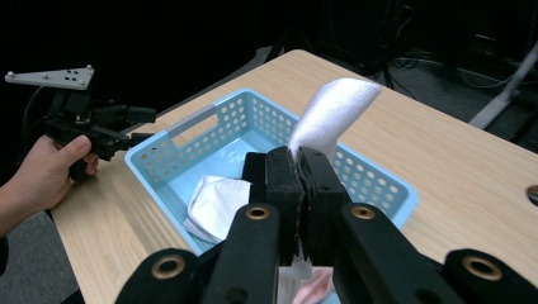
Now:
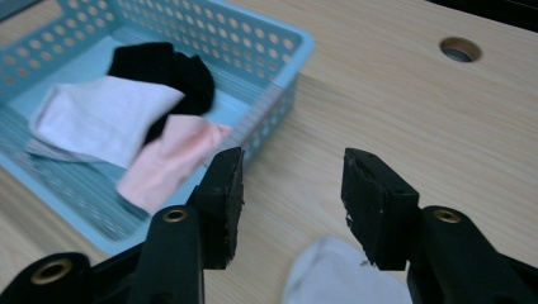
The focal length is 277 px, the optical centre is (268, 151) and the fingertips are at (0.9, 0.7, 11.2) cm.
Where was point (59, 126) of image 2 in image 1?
[206, 212]
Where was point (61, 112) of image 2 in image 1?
[209, 201]
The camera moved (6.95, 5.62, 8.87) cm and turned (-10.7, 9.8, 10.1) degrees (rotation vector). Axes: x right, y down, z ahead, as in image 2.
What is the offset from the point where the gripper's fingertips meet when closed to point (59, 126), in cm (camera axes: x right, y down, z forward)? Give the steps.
In image 1: (206, 212)
Lens distortion: small
Corrected for the turn = (206, 212) rotated by (10.7, -9.8, -10.1) degrees = (164, 176)
Shift in x = 164 − 59 = 105 px
Pixels from centre = 164 − 268 = -104 px
Depth = (focal length × move right − pixels from centre × move ahead) ÷ shift = (277 × 6.95 − (-104) × 8.87) ÷ 105 = (1925.15 − (-922.48)) ÷ 105 = 2847.63 ÷ 105 = 27.1 cm
Right of the camera ≈ -20.8 cm
Down from the camera ≈ -2.5 cm
Offset = (right, down, depth) − fingertips = (-20.8, -2.5, 27.1) − (0.9, 0.7, 11.2) = (-21.7, -3.2, 15.9) cm
Between the fingers? no
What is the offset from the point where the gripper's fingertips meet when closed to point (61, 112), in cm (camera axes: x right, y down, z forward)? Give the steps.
In image 1: (209, 201)
Lens distortion: small
Corrected for the turn = (209, 201) rotated by (10.7, -9.8, -10.1) degrees = (165, 164)
Shift in x = 165 − 61 = 104 px
Pixels from centre = 165 − 268 = -103 px
Depth = (focal length × move right − pixels from centre × move ahead) ÷ shift = (277 × 6.95 − (-103) × 8.87) ÷ 104 = (1925.15 − (-913.61)) ÷ 104 = 2838.76 ÷ 104 = 27.3 cm
Right of the camera ≈ -20.7 cm
Down from the camera ≈ -4.0 cm
Offset = (right, down, depth) − fingertips = (-20.7, -4.0, 27.3) − (0.9, 0.7, 11.2) = (-21.6, -4.7, 16.1) cm
Between the fingers? no
